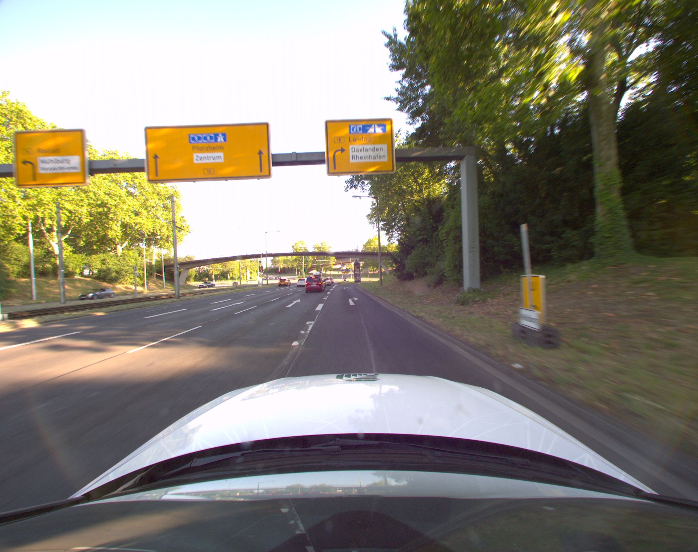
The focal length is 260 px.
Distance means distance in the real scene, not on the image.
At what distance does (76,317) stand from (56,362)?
927 cm

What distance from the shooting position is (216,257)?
57.2 m

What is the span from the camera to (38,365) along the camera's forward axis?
205 inches

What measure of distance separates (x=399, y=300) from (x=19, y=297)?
45.6m

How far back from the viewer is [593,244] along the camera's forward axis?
7698 mm

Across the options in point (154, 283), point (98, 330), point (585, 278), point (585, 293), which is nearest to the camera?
point (585, 293)

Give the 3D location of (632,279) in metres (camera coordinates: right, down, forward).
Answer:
(6.70, 0.12, 6.28)

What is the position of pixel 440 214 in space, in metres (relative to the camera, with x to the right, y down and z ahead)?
(7.40, -5.01, 22.35)

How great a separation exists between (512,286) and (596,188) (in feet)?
12.1

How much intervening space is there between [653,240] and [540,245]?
3.63 metres

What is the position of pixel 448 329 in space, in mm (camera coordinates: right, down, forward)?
(2291, 1316, 6310)

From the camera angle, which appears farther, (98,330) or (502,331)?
(98,330)

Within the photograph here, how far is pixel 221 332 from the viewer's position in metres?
7.76

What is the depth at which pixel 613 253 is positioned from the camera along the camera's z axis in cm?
733

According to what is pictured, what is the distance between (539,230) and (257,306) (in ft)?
45.1

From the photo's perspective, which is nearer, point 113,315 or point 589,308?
point 589,308

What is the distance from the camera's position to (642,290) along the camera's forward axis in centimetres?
572

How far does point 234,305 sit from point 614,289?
1641cm

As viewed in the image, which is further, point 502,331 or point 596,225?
point 596,225

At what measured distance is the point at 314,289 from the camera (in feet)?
85.1

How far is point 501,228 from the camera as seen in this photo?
447 inches

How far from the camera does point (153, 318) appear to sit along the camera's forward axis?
447 inches

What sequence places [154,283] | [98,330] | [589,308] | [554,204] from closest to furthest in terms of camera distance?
[589,308]
[98,330]
[554,204]
[154,283]
